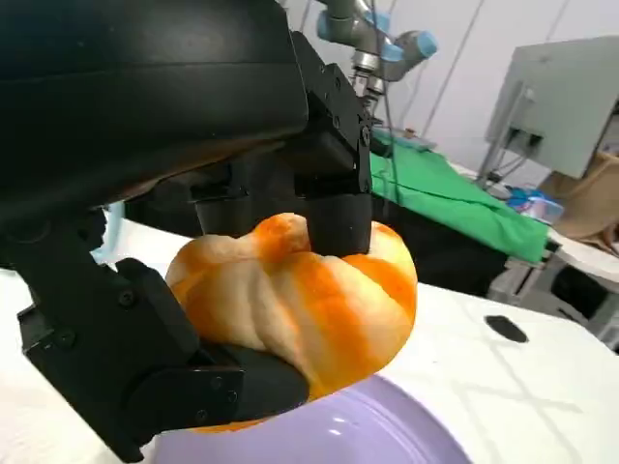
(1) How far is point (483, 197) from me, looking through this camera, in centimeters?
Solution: 84.1 centimeters
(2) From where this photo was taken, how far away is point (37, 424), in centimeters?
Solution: 21.4 centimeters
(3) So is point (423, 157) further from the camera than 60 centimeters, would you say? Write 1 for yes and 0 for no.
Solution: 1
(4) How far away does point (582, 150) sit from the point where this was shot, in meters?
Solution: 0.974 meters
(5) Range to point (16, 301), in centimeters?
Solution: 29.3 centimeters
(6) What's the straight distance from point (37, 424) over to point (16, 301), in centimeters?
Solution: 12.2 centimeters
